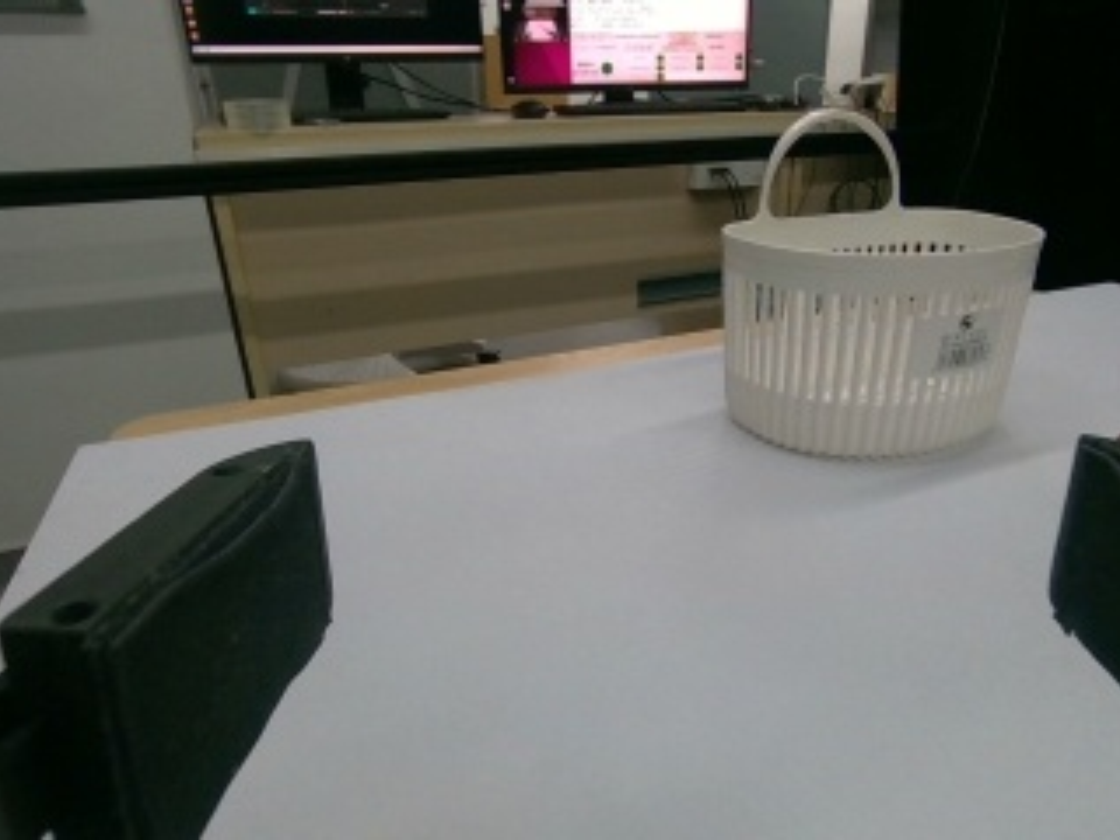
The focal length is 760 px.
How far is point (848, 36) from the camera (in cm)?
229.1
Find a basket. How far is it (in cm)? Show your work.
Position in the image: (876, 299)
Edges: (726, 256), (1015, 329)
Apparent span = √((1015 − 726)² + (329 − 256)²) = 298 px
Actual span ≈ 14.0 cm
Distance = focal length × actual span ÷ apparent span = 760 × 14.0 ÷ 298 = 35.7 cm
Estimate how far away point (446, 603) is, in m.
0.273
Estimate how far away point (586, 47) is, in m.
1.732
